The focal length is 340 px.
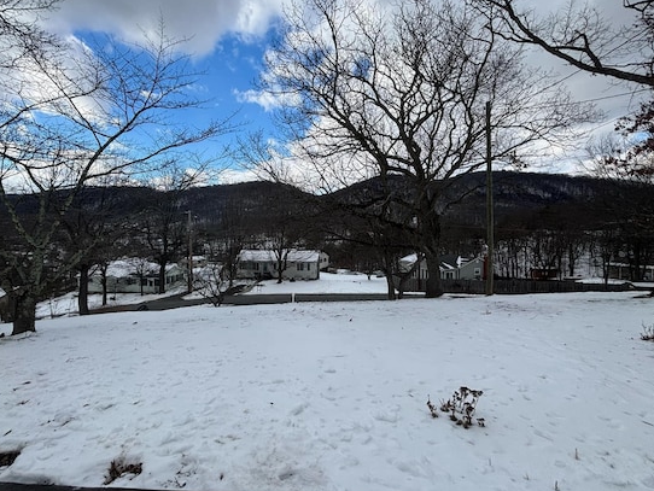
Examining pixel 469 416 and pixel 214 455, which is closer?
pixel 214 455

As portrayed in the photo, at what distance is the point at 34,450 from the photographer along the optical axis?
7.95 feet

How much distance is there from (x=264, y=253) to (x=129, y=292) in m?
16.4

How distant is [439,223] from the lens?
44.5 feet

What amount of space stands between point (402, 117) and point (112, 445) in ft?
39.4

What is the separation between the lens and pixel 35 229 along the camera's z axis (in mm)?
6523

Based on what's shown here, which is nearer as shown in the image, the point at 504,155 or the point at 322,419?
the point at 322,419

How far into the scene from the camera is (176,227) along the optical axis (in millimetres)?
26771

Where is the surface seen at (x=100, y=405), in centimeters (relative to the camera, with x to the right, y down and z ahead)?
(-215, 152, 312)

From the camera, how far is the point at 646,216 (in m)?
10.3

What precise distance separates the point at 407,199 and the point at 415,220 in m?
1.45

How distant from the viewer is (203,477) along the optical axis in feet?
7.25

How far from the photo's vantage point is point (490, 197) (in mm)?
12264

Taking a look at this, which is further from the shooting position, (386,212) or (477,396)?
(386,212)

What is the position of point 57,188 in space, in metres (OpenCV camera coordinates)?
(-5.59, -1.19, 6.60)

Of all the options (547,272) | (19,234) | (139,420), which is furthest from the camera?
(547,272)

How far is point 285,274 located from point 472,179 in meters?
31.9

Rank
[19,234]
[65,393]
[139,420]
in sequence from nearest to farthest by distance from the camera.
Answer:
[139,420] → [65,393] → [19,234]

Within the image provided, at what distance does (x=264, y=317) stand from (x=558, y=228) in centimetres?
4881

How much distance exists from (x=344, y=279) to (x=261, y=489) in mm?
41369

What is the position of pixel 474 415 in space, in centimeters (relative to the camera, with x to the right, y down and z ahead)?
(128, 148, 310)

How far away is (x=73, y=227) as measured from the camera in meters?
12.5

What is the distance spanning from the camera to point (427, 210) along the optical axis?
12676mm
